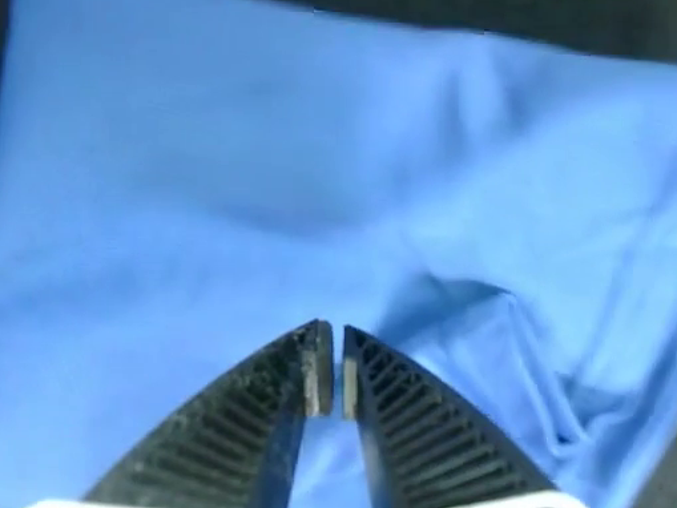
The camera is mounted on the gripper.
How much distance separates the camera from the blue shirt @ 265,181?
about 16.4 centimetres
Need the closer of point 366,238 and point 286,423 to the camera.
point 286,423
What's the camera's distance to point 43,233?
about 16.6 centimetres
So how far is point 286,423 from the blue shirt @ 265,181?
about 7.6 centimetres
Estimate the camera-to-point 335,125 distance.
about 16.0 centimetres
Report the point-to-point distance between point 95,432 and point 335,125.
about 10.7 centimetres
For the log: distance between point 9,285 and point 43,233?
about 1.6 centimetres
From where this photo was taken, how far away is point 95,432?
about 17.1 centimetres
